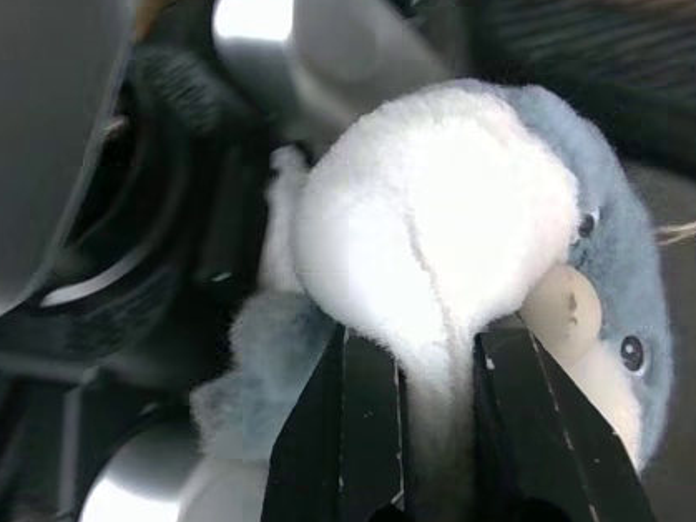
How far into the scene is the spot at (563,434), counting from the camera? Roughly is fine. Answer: Approximately 7 cm.
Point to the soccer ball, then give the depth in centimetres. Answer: I can't spot any soccer ball.
